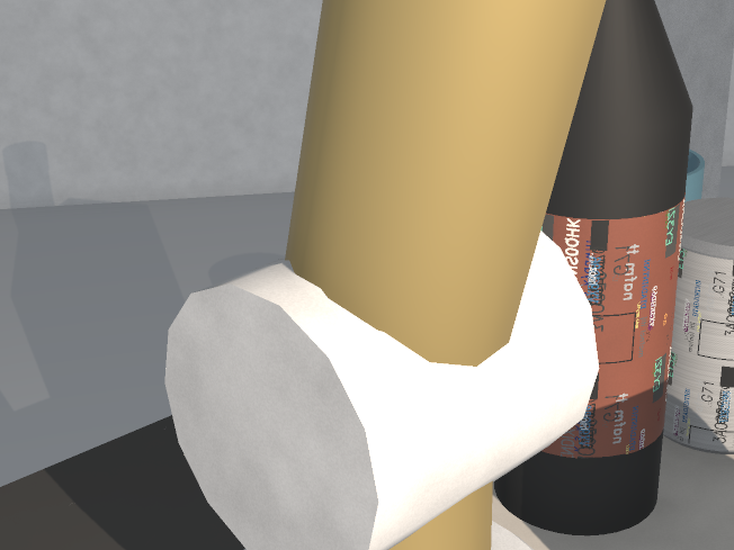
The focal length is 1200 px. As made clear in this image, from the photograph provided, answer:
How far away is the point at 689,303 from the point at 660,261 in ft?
0.281

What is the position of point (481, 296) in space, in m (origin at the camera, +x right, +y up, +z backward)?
(0.033, -0.006, -0.349)

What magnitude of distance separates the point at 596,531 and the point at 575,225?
0.478ft

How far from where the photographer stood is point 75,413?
7.789 feet

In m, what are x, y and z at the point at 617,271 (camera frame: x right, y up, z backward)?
(0.100, 0.001, -0.481)

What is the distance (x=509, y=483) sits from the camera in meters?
0.544

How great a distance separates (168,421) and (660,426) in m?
0.257

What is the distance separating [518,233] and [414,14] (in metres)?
0.075

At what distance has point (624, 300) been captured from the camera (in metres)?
0.487

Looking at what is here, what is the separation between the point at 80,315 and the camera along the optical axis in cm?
278.6

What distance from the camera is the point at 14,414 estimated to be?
2.375 m

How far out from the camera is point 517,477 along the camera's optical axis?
1.764 ft

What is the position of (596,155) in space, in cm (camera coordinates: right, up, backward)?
(8.8, 4.6, -46.1)

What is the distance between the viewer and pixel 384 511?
34.6 cm

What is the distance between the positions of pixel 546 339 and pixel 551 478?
15.4 centimetres

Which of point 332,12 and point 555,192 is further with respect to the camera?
point 555,192

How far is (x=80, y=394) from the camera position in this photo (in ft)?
8.020

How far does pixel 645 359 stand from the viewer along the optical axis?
1.650ft

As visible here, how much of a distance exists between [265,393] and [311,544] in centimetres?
5.0
